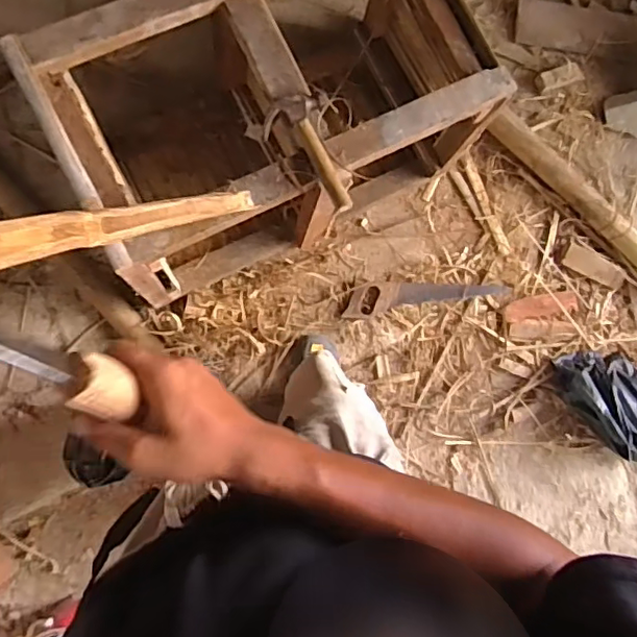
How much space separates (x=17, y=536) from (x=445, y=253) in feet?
3.77

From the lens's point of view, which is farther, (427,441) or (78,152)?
(427,441)

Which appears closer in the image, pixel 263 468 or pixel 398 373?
pixel 263 468

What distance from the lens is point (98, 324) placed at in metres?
1.38

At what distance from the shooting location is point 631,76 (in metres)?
1.50

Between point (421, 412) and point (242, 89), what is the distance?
89.1 centimetres

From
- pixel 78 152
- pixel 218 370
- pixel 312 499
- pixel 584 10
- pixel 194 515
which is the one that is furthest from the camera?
pixel 584 10

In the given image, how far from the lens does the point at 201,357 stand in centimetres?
133.4

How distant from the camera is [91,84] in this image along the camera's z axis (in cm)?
134.5

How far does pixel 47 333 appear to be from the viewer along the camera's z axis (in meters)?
1.38

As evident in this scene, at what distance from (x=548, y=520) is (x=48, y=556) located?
1.18m

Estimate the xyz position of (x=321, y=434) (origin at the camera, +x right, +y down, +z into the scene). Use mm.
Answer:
(7, 120, 636)

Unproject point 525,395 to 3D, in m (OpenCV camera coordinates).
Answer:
(0.535, 0.195, 1.487)

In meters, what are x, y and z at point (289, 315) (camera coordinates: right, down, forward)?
(-0.062, -0.011, 1.415)

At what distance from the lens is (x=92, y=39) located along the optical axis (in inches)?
38.05

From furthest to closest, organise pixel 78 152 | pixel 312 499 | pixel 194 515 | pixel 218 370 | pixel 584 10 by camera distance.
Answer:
pixel 584 10 > pixel 218 370 > pixel 78 152 > pixel 194 515 > pixel 312 499

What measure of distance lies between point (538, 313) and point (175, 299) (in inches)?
35.43

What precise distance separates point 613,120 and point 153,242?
4.109 ft

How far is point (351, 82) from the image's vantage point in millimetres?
1412

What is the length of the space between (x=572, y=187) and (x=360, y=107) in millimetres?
575

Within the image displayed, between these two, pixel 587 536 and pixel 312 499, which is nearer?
pixel 312 499

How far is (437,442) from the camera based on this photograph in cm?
147.7

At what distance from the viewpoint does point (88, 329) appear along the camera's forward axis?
138.7 centimetres
